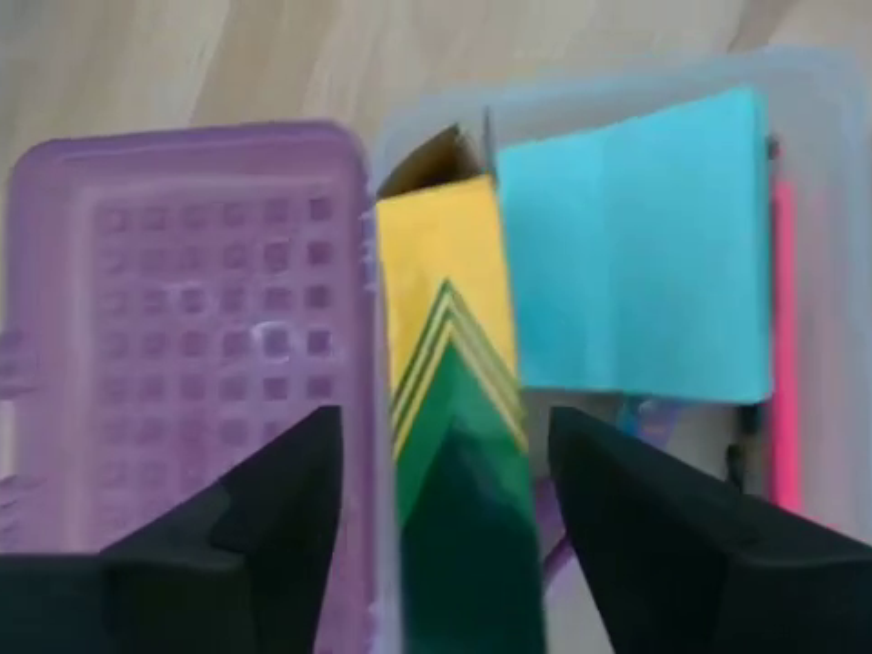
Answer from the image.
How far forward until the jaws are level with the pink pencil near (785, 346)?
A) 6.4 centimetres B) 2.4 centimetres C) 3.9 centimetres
A
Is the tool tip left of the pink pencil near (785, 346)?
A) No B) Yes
B
